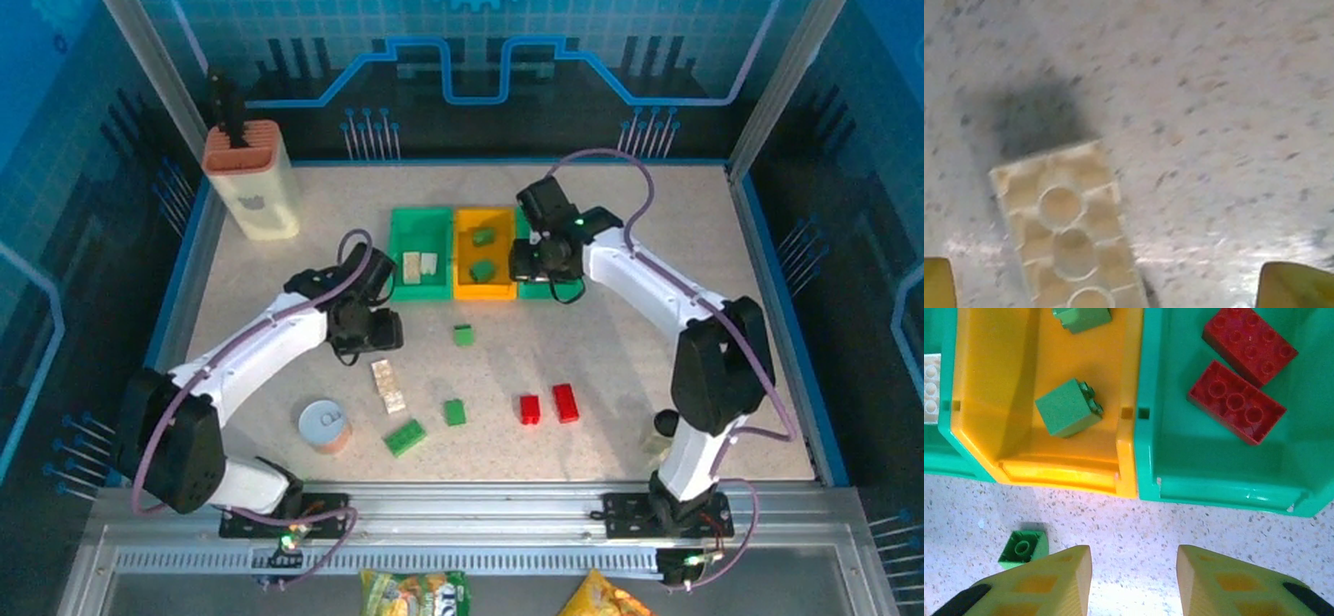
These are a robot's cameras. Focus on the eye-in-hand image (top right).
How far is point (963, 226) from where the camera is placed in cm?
18.7

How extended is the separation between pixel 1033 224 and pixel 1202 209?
59 mm

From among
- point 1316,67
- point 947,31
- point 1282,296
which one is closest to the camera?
point 1282,296

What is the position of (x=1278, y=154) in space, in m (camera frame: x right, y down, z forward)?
(0.047, 0.000, 0.196)

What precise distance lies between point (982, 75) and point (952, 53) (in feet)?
0.034

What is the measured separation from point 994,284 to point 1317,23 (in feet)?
0.421

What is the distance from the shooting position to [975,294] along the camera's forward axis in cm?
19.5

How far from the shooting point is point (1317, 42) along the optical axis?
18.5cm

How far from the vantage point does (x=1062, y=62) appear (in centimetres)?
17.5

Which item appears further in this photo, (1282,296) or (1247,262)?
(1247,262)

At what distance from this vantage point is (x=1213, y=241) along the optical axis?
20.2 centimetres

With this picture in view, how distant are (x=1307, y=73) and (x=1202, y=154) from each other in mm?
41

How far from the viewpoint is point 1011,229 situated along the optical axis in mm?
165

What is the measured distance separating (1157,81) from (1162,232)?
4.9 cm

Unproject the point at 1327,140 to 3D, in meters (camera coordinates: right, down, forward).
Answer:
(0.063, -0.005, 0.197)

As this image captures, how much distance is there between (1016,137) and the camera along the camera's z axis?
0.180m

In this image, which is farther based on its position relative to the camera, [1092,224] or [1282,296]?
[1092,224]

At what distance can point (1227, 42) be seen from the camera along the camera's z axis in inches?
7.12

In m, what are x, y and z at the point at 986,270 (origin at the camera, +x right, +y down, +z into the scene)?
(-0.045, 0.036, 0.193)

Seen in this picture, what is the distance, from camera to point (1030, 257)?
16.9 cm

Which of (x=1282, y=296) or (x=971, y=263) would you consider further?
(x=971, y=263)

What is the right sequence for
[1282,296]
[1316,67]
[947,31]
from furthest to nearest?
1. [1316,67]
2. [947,31]
3. [1282,296]

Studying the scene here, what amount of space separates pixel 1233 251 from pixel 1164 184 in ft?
0.111
